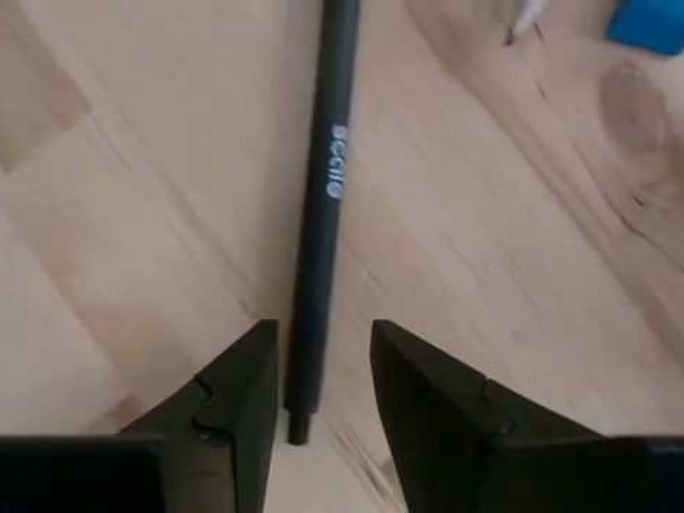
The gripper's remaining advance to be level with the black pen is 0.02 m.
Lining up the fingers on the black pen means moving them 0.00 m to the left and 0.03 m up.
